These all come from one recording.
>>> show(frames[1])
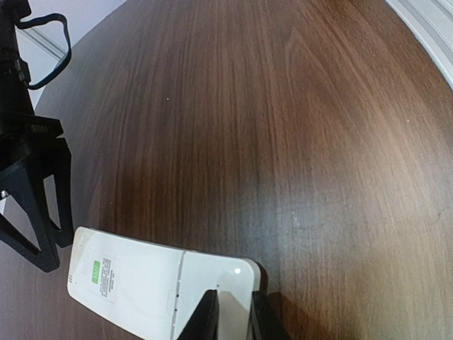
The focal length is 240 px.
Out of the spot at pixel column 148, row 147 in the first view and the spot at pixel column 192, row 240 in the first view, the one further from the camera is the spot at pixel column 148, row 147 in the first view.
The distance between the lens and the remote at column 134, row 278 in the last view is 116 mm.
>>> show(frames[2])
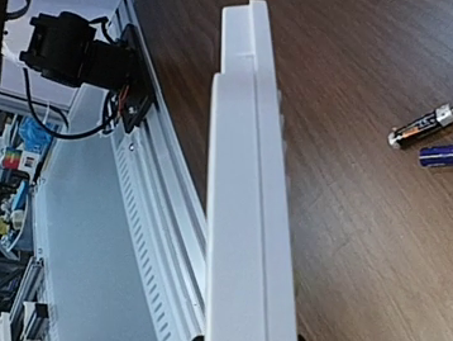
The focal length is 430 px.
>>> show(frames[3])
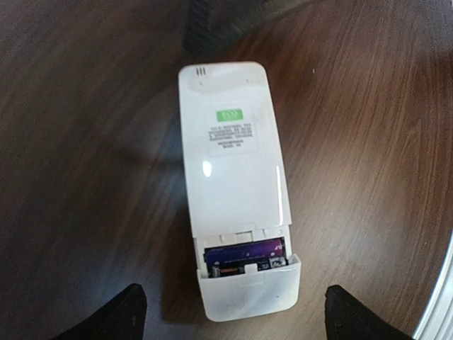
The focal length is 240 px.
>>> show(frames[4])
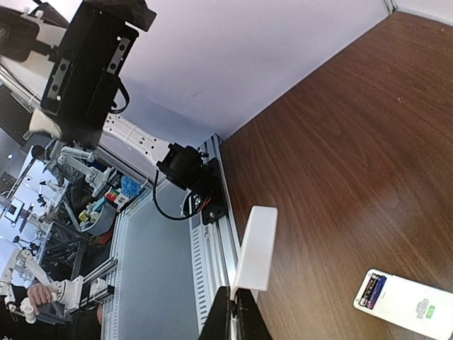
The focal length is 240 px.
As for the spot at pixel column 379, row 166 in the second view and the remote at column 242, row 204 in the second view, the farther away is the spot at pixel column 379, row 166 in the second view.
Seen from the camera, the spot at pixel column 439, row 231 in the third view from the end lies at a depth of 207 mm.
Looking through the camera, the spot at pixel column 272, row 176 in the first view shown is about 122 mm away.
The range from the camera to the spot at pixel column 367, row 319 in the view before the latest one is 60 mm.
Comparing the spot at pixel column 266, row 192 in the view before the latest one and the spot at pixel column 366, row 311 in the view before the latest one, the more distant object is the spot at pixel column 266, row 192 in the view before the latest one.
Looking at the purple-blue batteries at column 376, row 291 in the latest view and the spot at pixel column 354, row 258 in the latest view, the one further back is the spot at pixel column 354, row 258 in the latest view.
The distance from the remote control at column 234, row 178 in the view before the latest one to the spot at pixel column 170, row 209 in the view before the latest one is 43 mm.
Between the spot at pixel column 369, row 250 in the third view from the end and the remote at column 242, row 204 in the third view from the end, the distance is 187 mm.
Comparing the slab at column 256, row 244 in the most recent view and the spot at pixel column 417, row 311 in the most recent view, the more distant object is the spot at pixel column 417, row 311 in the most recent view.
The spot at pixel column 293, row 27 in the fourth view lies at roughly 557 mm from the camera.
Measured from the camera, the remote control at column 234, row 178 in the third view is 126 mm away.
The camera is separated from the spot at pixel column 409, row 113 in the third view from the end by 234 mm.
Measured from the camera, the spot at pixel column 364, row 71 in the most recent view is 462 mm away.
